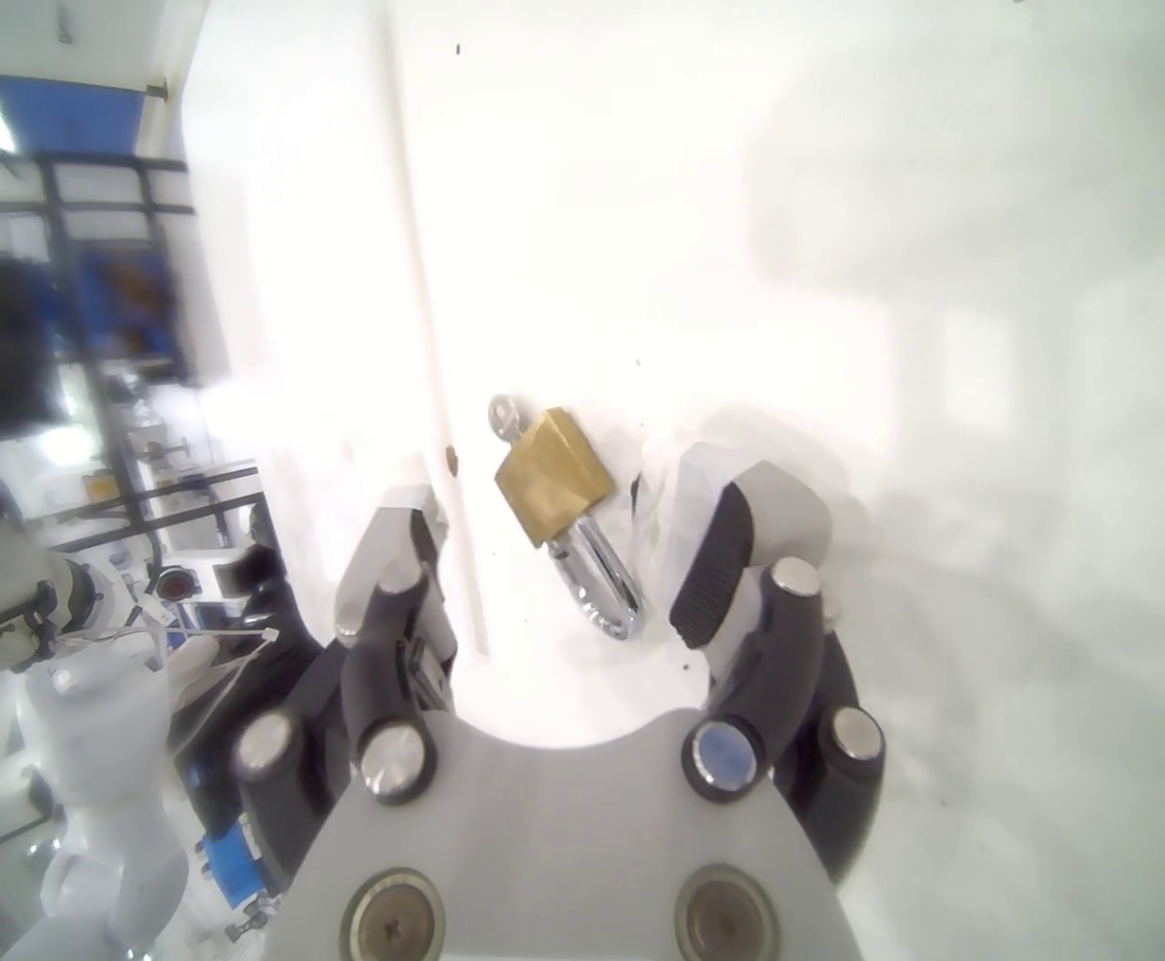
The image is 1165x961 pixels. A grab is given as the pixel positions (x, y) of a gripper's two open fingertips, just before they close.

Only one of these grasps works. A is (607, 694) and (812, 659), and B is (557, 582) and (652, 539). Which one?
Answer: B

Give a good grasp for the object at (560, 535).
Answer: [[517, 535], [616, 408]]

